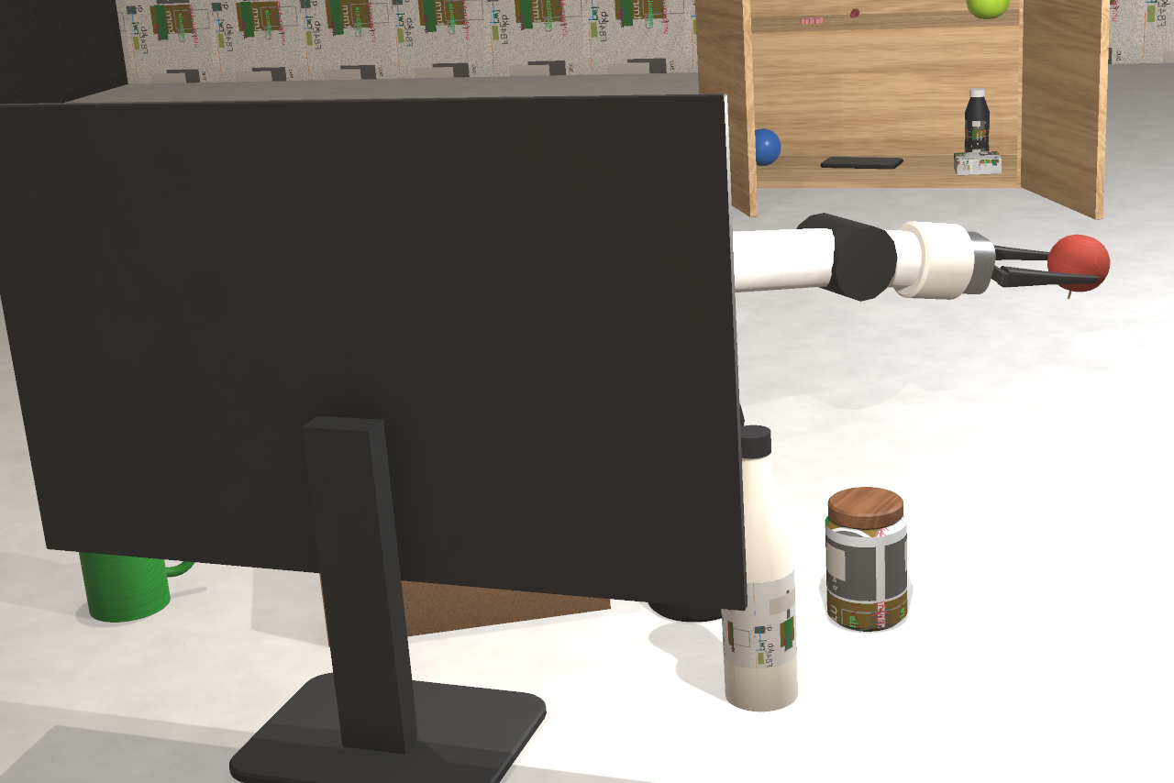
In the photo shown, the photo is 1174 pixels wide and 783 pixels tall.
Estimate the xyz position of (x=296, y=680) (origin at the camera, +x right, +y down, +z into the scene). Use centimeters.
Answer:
(-25.3, 25.2, 148.0)

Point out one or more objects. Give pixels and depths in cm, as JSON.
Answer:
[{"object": "jar", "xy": [866, 558], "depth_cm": 146.7}]

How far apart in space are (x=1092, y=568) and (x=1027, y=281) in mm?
279

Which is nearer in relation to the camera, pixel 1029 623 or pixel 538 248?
pixel 538 248

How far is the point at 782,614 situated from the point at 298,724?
1.325 ft

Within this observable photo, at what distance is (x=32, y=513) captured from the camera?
6.231 feet

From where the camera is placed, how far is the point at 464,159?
1.178 meters

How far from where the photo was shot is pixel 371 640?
1304mm

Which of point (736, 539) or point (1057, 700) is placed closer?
point (736, 539)

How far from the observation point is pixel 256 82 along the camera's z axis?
521.7 cm

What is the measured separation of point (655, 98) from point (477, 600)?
593 mm

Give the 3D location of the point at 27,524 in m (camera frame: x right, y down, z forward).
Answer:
(-0.616, 0.147, 1.869)

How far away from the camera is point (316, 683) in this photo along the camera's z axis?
4.762 ft

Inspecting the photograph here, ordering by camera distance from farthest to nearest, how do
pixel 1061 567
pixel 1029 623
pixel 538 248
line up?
1. pixel 1061 567
2. pixel 1029 623
3. pixel 538 248

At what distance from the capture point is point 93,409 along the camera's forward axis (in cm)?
135.3

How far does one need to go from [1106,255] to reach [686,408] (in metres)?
0.680

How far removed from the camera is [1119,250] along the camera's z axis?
265.9cm

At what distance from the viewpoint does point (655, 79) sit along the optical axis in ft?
15.477
